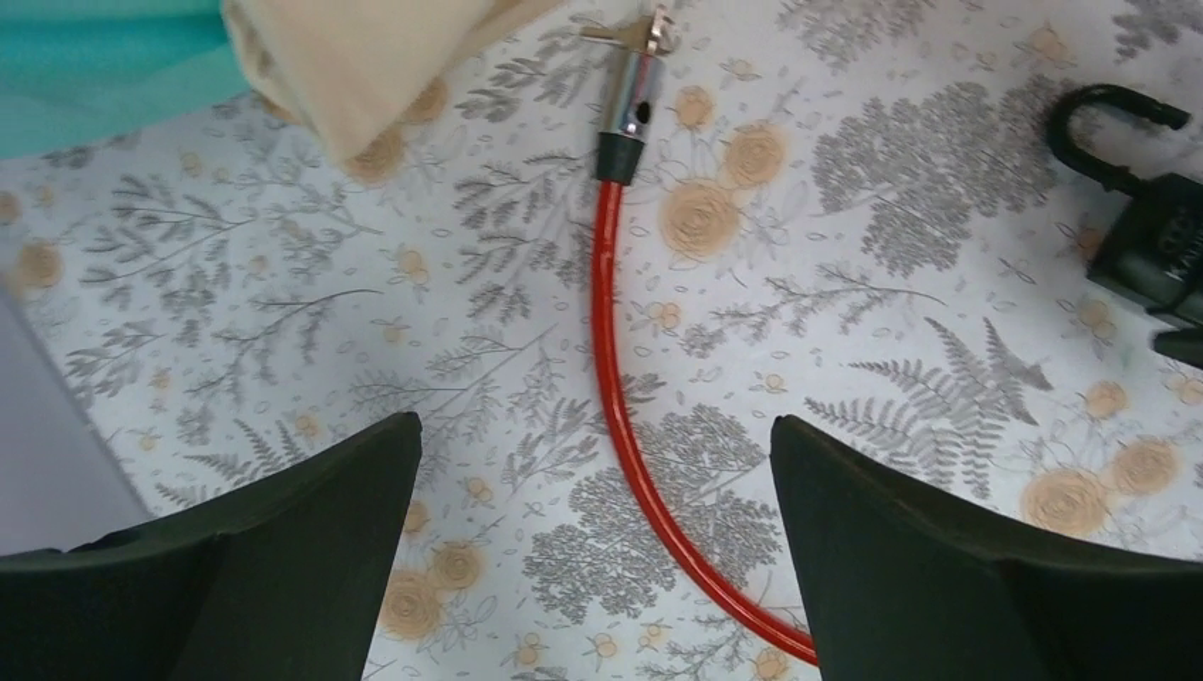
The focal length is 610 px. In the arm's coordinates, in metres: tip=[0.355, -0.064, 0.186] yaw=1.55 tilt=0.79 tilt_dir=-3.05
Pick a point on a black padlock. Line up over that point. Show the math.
Black padlock: pixel (1146, 266)
Spot straight below the gripper: (635, 354)
Error right in the picture ≈ 0.227 m
Error up in the picture ≈ 0.046 m
Picture right, in the arm's axes = (cos(yaw), sin(yaw)) = (cos(1.55), sin(1.55)) = (0.021, 1.000)
Picture up, in the arm's axes = (-sin(yaw), cos(yaw)) = (-1.000, 0.021)
Move = error right × picture right + error up × picture up = 0.227 × (0.021, 1.000) + 0.046 × (-1.000, 0.021) = (-0.041, 0.228) m
Goal = tip + move = (0.355, -0.064) + (-0.041, 0.228) = (0.314, 0.164) m
Length of the move = √((-0.041)² + 0.228²) = 0.232 m
Lined up before moving (within 0.02 m)? 0.232 ≥ 0.02, so no
